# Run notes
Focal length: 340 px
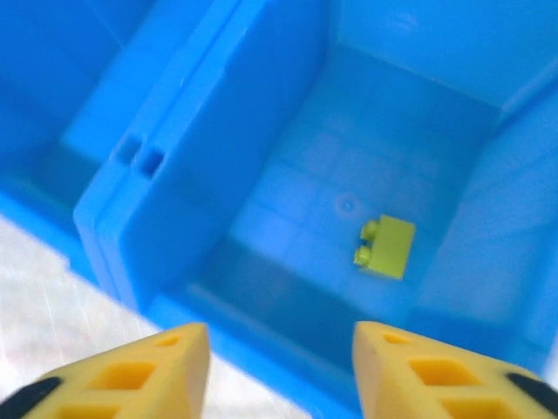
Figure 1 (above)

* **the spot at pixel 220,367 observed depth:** 22 centimeters
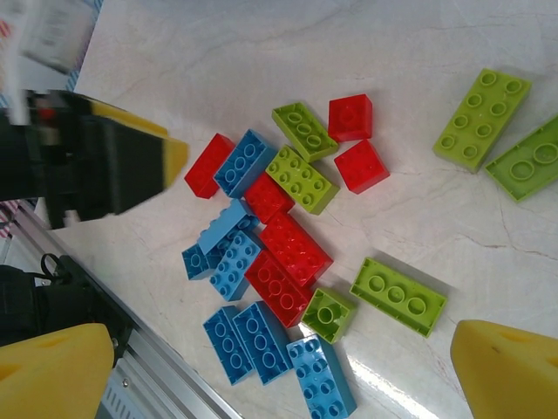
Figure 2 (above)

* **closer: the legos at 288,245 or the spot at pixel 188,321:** the legos at 288,245
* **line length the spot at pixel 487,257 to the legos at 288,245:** 15 centimeters
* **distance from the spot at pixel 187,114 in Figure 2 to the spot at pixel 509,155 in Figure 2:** 34 centimeters
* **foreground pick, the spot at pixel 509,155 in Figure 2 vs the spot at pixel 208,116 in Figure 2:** the spot at pixel 509,155 in Figure 2
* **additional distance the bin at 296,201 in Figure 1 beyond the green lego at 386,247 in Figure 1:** 4 centimeters
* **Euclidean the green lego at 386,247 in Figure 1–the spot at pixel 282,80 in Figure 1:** 11 centimeters
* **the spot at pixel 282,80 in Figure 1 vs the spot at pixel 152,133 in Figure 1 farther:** the spot at pixel 282,80 in Figure 1
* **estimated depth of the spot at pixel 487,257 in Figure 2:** 23 centimeters
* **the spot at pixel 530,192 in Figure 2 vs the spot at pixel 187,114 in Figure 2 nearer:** the spot at pixel 530,192 in Figure 2
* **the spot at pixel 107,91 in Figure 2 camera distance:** 53 centimeters
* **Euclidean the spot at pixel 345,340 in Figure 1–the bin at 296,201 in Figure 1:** 9 centimeters
